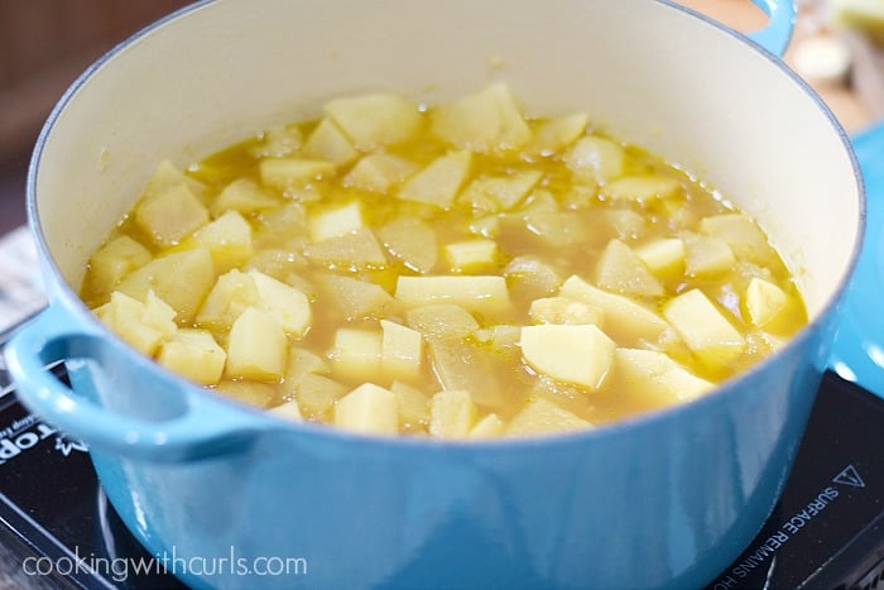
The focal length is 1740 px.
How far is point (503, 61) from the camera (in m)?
0.634
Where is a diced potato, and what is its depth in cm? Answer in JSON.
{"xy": [455, 292], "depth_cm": 54.8}
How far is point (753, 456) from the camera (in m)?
0.452
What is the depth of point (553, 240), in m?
0.578
